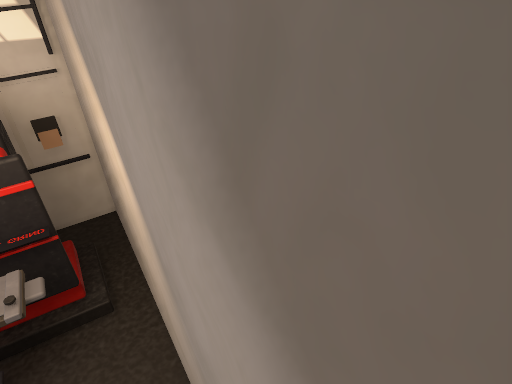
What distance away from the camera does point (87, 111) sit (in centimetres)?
294.3

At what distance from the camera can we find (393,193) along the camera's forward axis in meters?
0.216

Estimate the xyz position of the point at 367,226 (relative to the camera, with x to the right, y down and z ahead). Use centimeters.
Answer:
(7.6, 2.3, 24.8)

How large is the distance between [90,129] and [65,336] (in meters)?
1.859

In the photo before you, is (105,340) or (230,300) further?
(105,340)

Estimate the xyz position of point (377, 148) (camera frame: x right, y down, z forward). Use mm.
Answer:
(72, -26, 216)

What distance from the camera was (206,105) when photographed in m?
0.451

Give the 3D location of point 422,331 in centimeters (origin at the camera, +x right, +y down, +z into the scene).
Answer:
(10.6, 8.9, 23.3)

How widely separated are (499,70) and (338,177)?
0.127 m

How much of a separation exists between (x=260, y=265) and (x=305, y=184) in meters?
0.195

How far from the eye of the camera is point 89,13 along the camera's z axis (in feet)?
3.535

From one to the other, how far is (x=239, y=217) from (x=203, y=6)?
248 mm

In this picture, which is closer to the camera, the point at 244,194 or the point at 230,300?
the point at 244,194

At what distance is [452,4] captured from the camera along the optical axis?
0.151m

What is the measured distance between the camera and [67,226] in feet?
13.992

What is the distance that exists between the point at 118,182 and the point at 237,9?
227.3 cm

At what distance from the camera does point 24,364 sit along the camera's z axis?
9.075 feet

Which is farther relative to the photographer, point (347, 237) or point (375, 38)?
point (347, 237)

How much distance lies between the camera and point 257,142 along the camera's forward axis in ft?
1.172

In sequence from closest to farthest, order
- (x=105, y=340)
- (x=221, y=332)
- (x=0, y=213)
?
(x=221, y=332) < (x=0, y=213) < (x=105, y=340)

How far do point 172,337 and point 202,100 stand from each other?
2.577 metres

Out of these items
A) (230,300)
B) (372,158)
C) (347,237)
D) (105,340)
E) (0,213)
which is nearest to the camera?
(372,158)

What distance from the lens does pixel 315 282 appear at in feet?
1.130
